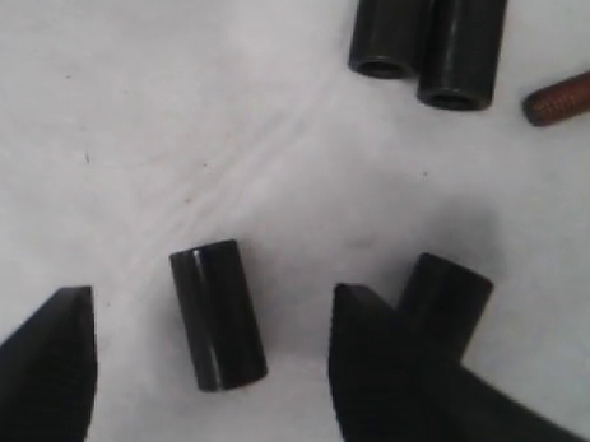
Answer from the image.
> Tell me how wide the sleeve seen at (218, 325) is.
About 1.7 centimeters across.
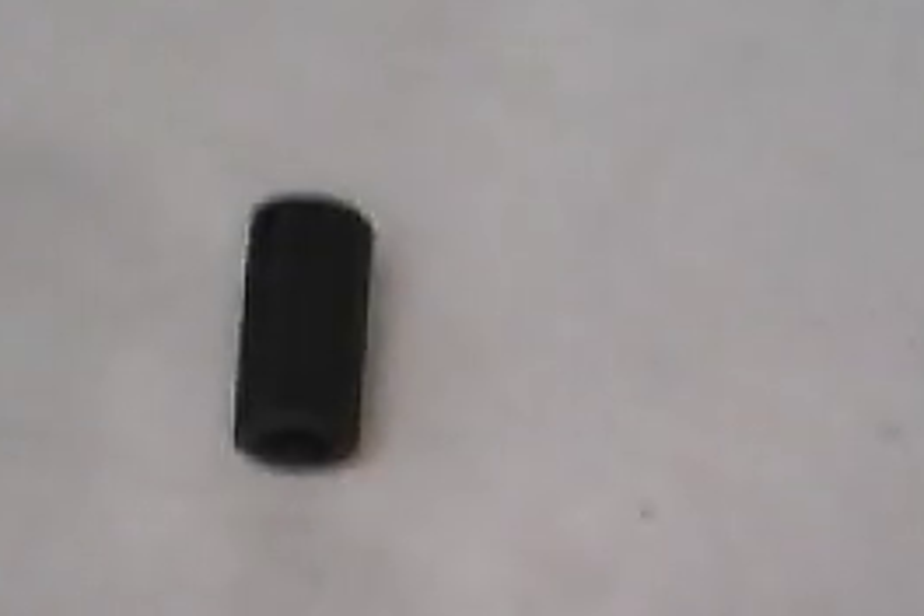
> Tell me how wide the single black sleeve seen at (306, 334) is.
About 1.8 centimeters across.
